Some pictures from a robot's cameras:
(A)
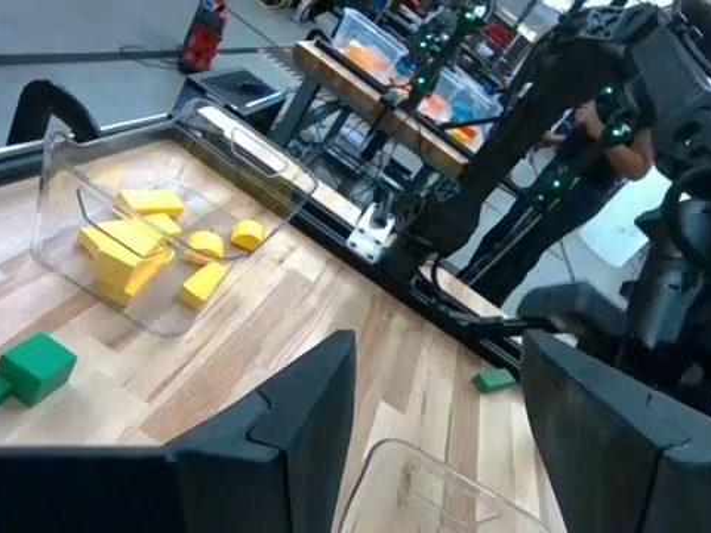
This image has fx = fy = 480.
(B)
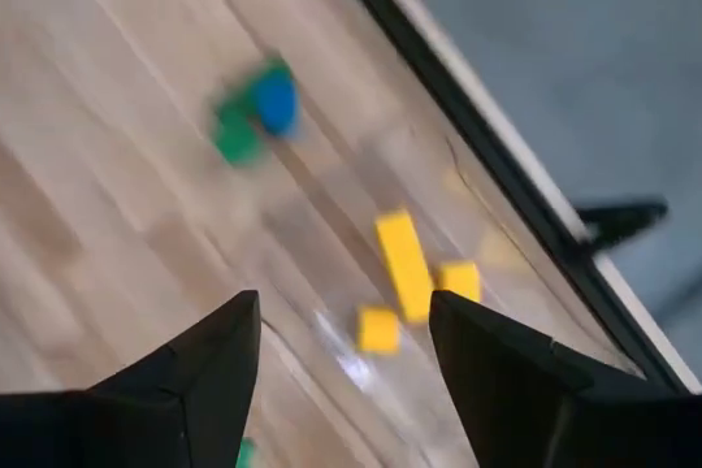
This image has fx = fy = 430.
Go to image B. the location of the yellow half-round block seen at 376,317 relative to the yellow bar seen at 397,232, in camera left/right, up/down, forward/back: 1.8 centimetres left, 7.1 centimetres down and 0.3 centimetres back
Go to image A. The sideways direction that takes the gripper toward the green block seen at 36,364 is left.
